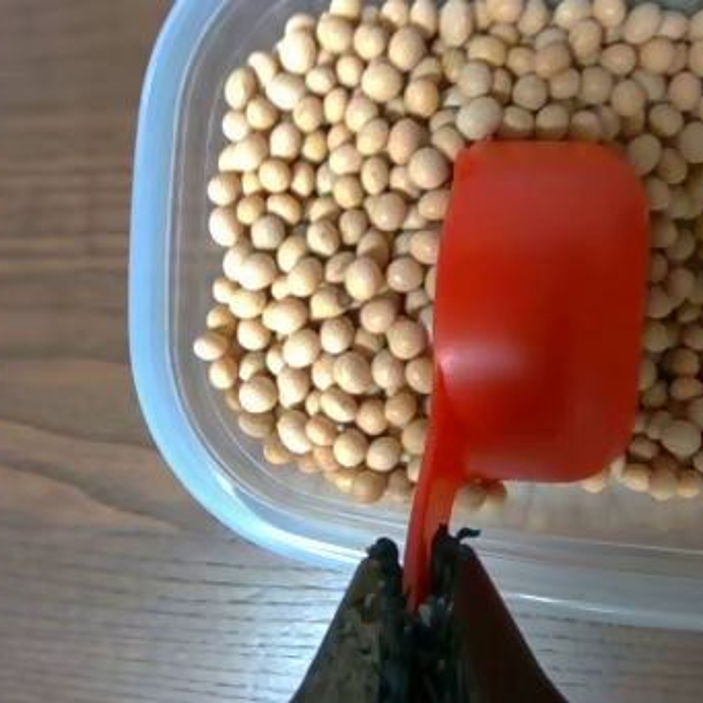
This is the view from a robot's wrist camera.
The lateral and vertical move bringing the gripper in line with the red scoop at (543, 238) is 2.2 cm to the right and 4.6 cm up.
